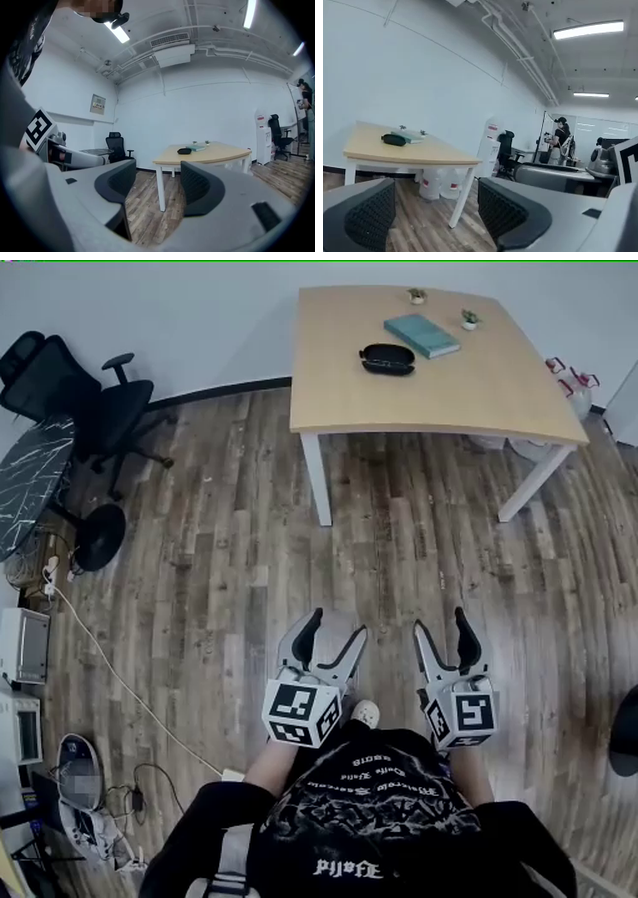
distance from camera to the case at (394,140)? 2.4 ft
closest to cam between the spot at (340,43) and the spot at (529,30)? The spot at (340,43)
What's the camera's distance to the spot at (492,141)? 8.8 ft
